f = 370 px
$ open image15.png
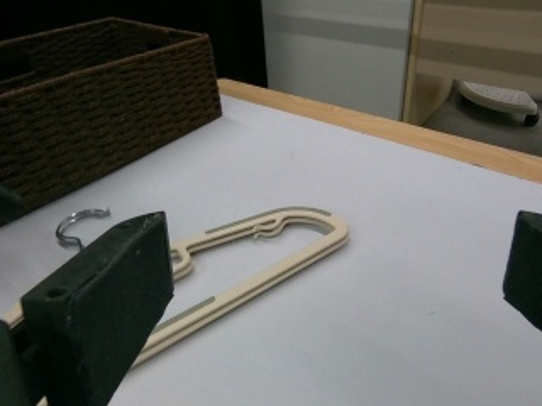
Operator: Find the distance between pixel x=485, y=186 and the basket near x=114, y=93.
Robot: 43.2 centimeters.
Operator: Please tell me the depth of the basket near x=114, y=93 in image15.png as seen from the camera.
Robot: 44.5 centimeters.
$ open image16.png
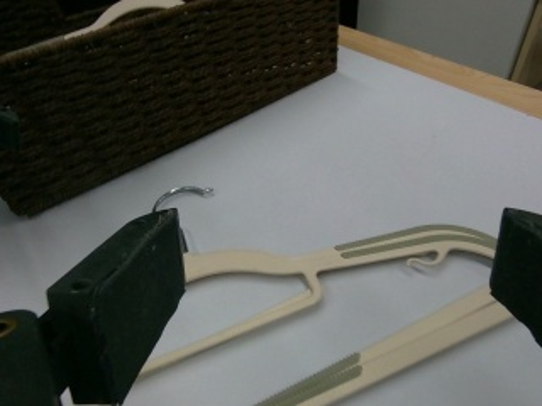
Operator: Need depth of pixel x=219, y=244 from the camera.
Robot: 28.6 centimeters.
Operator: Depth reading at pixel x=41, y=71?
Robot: 27.9 centimeters.
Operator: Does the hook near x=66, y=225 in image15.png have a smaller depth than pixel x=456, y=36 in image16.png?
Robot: Yes.
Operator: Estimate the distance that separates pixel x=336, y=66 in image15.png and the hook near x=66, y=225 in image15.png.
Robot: 140.9 centimeters.
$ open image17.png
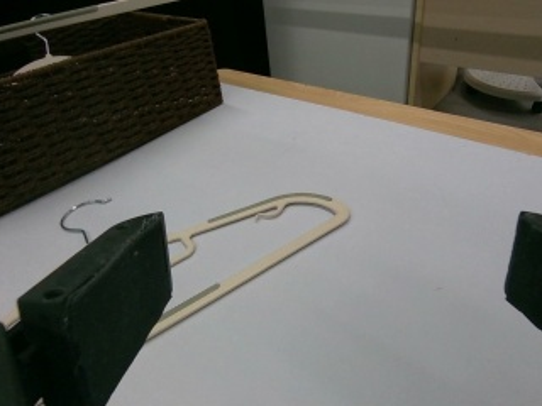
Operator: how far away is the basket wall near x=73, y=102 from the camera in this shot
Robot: 41.9 centimeters.
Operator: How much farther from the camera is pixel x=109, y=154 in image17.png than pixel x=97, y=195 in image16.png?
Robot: 12.1 centimeters.
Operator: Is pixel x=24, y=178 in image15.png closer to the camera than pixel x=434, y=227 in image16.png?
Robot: No.
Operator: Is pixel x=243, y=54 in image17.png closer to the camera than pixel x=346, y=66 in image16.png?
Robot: No.
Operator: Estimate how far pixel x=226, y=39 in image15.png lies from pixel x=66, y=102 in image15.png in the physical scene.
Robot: 118.9 centimeters.
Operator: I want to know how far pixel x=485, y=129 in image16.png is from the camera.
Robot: 34.4 centimeters.
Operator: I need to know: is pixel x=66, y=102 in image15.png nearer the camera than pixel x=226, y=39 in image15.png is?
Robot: Yes.
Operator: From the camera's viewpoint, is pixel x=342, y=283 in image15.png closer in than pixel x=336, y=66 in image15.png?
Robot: Yes.
